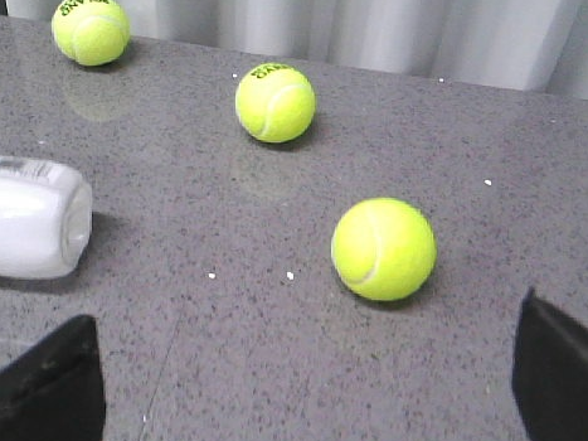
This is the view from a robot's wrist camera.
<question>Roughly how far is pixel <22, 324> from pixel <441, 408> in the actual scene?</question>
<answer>Close to 25.1 cm.</answer>
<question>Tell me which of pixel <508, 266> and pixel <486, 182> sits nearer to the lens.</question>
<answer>Pixel <508, 266>, I think.</answer>
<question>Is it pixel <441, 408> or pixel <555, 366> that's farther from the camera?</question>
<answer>Pixel <441, 408>, by depth.</answer>
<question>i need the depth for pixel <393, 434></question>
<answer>The camera is 35.1 cm from pixel <393, 434>.</answer>
